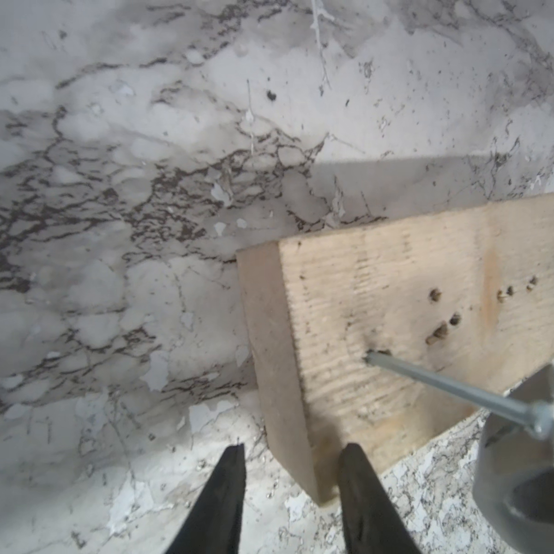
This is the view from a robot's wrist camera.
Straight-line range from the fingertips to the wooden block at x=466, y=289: 9.0 centimetres.
